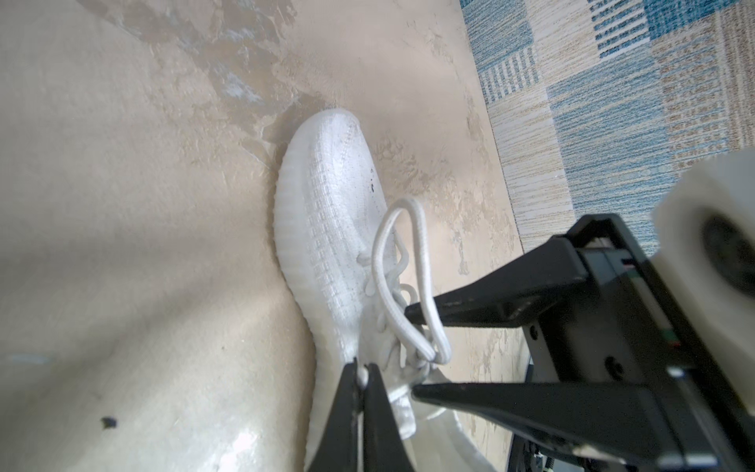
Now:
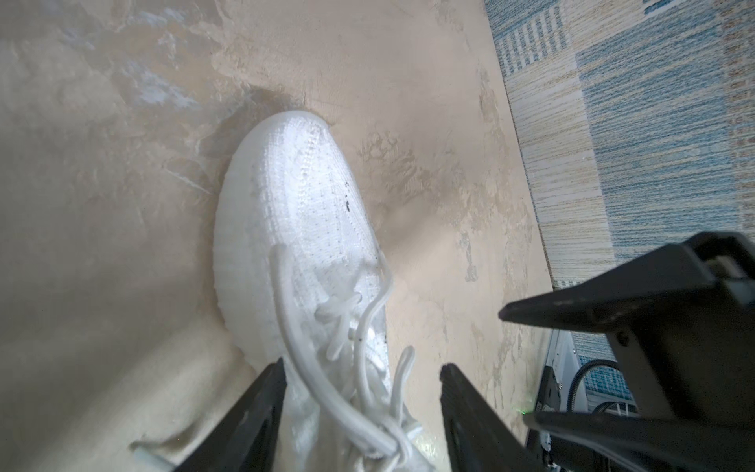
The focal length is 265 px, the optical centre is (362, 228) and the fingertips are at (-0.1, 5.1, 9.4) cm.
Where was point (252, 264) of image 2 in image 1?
[307, 218]
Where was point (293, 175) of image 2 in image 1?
[335, 157]
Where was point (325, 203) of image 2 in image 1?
[356, 183]
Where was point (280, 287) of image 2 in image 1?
[333, 234]
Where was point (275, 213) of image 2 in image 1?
[328, 180]
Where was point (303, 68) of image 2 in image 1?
[334, 81]
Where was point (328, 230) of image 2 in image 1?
[358, 204]
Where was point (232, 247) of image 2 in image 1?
[291, 207]
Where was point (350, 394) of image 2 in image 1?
[383, 323]
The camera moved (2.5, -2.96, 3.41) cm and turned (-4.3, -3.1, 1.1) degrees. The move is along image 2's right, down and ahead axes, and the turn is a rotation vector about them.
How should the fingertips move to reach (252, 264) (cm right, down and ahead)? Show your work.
Match in image 1: (307, 218)
Lens distortion: small
Without the rotation = (307, 218) rotated by (4.3, 3.1, -1.1) degrees = (321, 199)
Parallax in x = 321 - 252 = 69 px
Pixels from centre = 321 - 362 = -41 px
Depth = (focal length · move right - pixels from centre · move ahead) / parallax = (265 · 2.5 - (-41) · 3.41) / 69 = (662.5 - (-139.81)) / 69 = 802.31 / 69 = 11.6 cm
Right of the camera = (x - centre x) · depth / focal length = (252 - 362) · 11.6 / 265 = -4.8 cm
Down from the camera = (y - centre y) · depth / focal length = (264 - 228) · 11.6 / 265 = 1.6 cm
Offset = (right, down, depth) - fingertips = (-4.8, 1.6, 11.6) - (-0.1, 5.1, 9.4) = (-4.7, -3.5, 2.2) cm
Between the fingers? no
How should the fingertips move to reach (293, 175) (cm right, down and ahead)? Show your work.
Match in image 1: (335, 157)
Lens distortion: small
Without the rotation = (335, 157) rotated by (4.3, 3.1, -1.1) degrees = (347, 136)
Parallax in x = 347 - 293 = 54 px
Pixels from centre = 347 - 362 = -15 px
Depth = (focal length · move right - pixels from centre · move ahead) / parallax = (265 · 2.5 - (-15) · 3.41) / 54 = (662.5 - (-51.15)) / 54 = 713.65 / 54 = 13.2 cm
Right of the camera = (x - centre x) · depth / focal length = (293 - 362) · 13.2 / 265 = -3.4 cm
Down from the camera = (y - centre y) · depth / focal length = (175 - 228) · 13.2 / 265 = -2.6 cm
Offset = (right, down, depth) - fingertips = (-3.4, -2.6, 13.2) - (-0.1, 5.1, 9.4) = (-3.3, -7.7, 3.8) cm
Between the fingers? no
